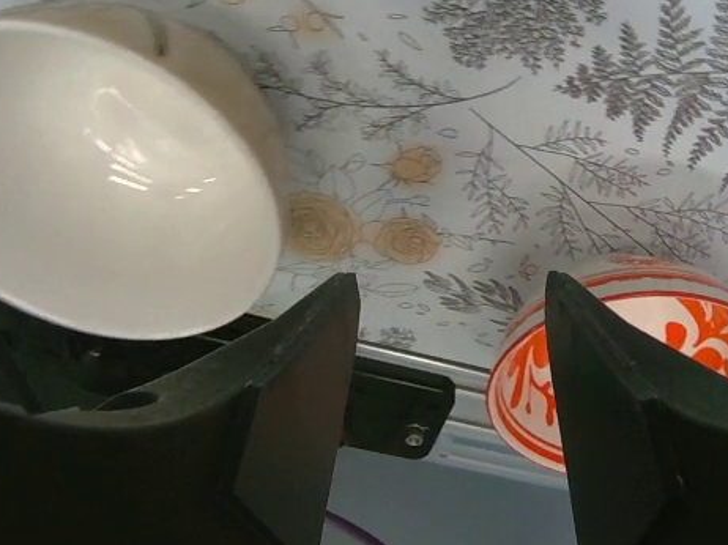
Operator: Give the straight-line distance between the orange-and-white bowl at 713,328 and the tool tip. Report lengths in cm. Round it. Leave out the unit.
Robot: 16
